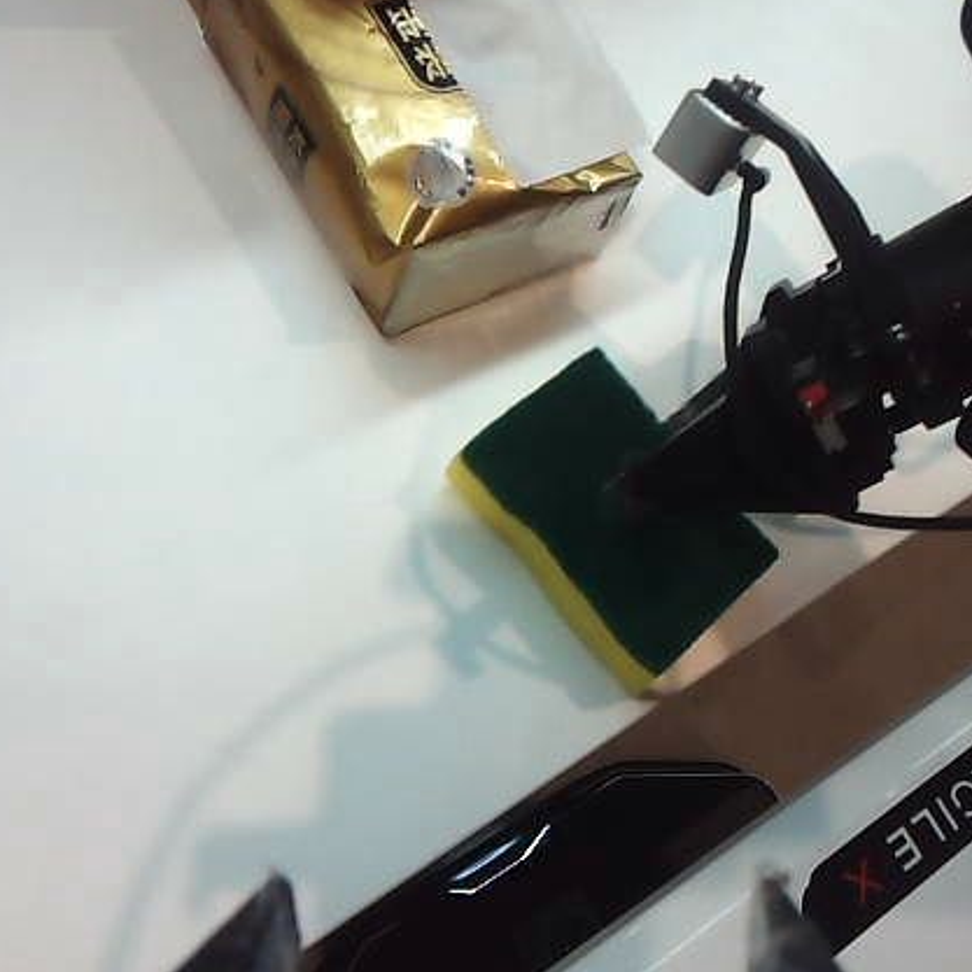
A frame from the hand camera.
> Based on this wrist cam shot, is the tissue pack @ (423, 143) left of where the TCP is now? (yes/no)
Yes
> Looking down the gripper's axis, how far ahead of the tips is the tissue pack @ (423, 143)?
29.5 centimetres
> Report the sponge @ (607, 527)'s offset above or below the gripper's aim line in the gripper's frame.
10.7 centimetres down
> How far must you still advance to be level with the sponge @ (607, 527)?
24.8 centimetres
